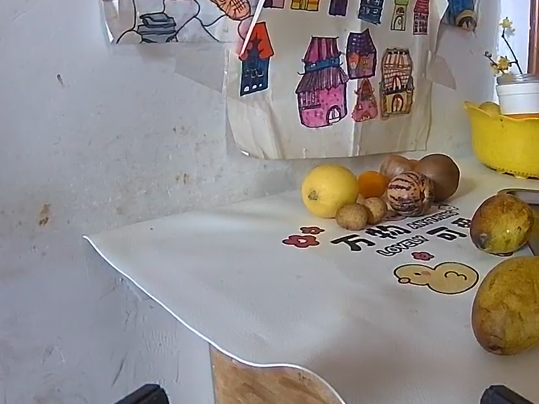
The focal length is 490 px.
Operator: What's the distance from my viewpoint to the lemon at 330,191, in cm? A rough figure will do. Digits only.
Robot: 47
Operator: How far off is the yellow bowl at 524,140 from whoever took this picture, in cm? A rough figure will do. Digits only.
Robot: 67
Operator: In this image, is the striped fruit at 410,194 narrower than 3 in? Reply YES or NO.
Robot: YES
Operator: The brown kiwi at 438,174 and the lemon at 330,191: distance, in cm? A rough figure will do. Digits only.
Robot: 16
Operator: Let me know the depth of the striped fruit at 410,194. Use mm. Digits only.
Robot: 490
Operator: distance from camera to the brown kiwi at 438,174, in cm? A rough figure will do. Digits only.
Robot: 55
